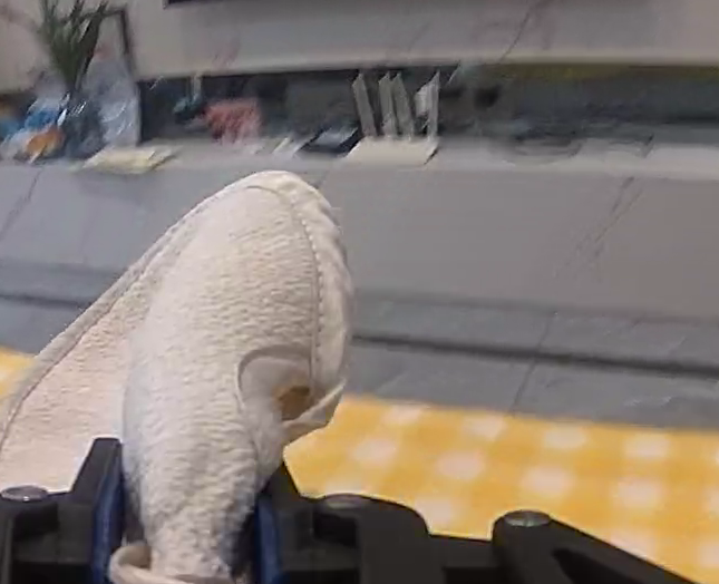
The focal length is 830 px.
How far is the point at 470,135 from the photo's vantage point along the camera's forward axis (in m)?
1.936

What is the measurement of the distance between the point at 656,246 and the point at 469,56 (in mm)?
622

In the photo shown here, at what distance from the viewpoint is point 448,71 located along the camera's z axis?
1.924 metres

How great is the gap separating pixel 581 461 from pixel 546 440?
0.120 ft

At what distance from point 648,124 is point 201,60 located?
116.3cm

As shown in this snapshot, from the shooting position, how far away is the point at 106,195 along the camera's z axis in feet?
6.920

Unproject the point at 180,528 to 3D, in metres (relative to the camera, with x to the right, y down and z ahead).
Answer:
(-0.022, 0.031, 0.103)

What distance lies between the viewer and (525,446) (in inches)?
22.96

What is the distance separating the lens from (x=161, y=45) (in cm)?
216.8

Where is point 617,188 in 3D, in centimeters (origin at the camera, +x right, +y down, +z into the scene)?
(52.7, -20.1, 163.2)

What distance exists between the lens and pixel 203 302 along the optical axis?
0.135m

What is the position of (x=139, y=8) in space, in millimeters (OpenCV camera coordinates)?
(-584, -781, 2143)

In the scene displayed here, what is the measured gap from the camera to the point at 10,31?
7.632ft

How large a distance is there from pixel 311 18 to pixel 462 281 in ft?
2.442

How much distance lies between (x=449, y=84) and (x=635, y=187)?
21.54 inches

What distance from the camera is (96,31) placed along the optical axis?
6.893 feet

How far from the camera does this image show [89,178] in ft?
6.926
